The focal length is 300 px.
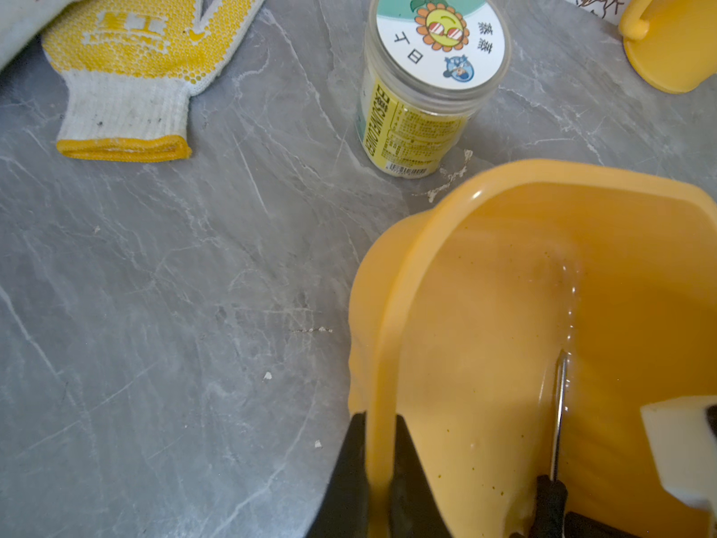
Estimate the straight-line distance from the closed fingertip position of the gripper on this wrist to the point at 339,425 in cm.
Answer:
10.1

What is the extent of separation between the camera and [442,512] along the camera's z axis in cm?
15.7

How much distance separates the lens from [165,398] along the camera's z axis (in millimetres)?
178

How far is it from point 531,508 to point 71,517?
247mm

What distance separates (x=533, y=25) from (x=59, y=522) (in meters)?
0.488

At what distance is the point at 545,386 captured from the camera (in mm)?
175

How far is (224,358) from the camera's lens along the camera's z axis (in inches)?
7.32

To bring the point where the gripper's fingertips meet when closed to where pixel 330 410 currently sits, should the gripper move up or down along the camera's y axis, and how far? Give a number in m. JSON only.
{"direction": "down", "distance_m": 0.033}

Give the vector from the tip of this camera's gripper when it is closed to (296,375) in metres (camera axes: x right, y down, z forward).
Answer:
(-0.042, 0.013, 0.093)

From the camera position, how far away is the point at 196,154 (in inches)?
8.23

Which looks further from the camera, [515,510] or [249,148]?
[249,148]

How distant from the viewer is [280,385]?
7.36 inches

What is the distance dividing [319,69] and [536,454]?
29.3 centimetres

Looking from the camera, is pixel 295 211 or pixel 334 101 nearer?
pixel 295 211

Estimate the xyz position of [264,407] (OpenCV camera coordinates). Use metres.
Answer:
(-0.056, 0.077, 0.183)

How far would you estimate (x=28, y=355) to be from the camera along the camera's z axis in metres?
0.173

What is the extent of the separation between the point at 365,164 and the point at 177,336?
164 mm

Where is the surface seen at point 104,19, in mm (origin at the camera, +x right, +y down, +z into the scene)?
(-175, -161, 211)

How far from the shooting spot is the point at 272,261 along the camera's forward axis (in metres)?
0.202

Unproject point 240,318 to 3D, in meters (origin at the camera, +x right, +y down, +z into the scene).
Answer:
(-0.073, 0.029, 0.192)

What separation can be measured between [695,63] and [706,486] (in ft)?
1.198

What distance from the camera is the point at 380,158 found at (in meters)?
0.214

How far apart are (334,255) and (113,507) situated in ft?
0.566

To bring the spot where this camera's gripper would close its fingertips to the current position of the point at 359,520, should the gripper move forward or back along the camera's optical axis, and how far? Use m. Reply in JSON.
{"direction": "back", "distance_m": 0.034}

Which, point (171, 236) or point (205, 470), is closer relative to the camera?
point (205, 470)
